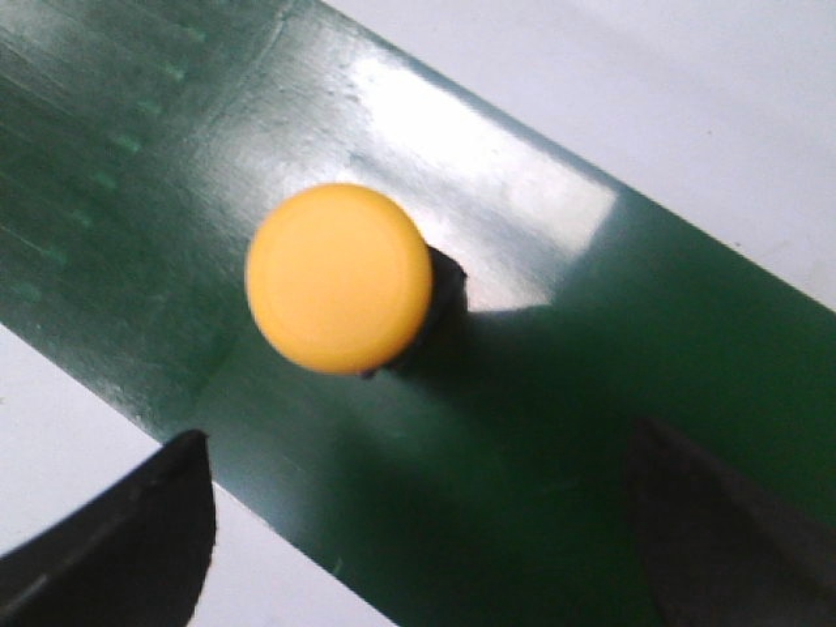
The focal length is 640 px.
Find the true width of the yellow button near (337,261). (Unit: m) around 0.034 meters
